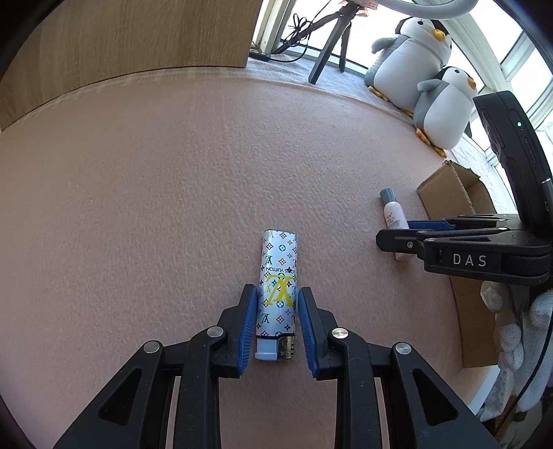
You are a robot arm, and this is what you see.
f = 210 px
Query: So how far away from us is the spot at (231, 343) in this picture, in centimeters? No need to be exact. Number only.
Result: 8
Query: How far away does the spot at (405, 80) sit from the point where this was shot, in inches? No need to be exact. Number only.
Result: 12
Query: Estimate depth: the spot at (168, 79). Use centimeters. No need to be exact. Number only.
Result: 20
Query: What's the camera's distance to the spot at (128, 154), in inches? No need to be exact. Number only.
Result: 6
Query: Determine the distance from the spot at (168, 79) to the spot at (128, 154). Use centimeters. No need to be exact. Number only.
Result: 15
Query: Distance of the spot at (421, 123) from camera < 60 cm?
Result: yes
